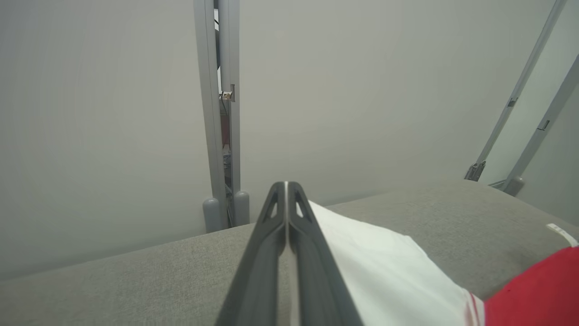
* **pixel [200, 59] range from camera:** 378 mm
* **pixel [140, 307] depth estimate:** 186 mm
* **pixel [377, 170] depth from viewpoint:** 698 mm
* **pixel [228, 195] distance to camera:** 551 mm
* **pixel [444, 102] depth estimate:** 658 mm
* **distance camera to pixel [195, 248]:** 254 mm
